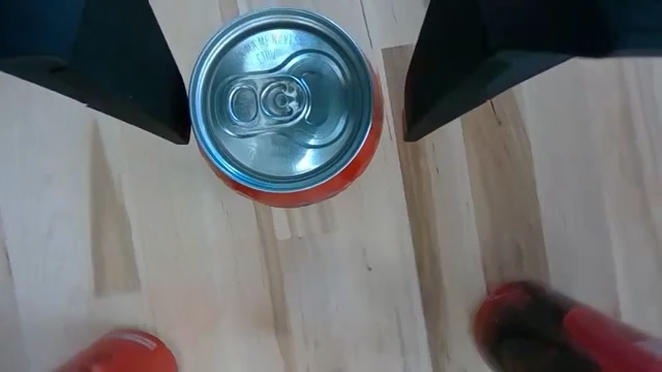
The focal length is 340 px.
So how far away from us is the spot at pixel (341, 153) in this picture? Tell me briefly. 10 cm.
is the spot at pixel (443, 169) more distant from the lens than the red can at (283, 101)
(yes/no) yes
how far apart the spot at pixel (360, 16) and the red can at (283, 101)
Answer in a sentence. I'd say 15 cm.
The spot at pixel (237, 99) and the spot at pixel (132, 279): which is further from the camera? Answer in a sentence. I'd go with the spot at pixel (132, 279).
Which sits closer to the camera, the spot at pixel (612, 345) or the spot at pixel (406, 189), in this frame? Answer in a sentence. The spot at pixel (612, 345) is closer to the camera.
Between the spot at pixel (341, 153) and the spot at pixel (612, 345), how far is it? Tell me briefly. Roughly 14 cm.
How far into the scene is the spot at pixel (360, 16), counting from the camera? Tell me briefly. 22 cm, roughly.
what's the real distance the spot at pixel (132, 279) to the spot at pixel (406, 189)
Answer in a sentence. My estimate is 19 cm.
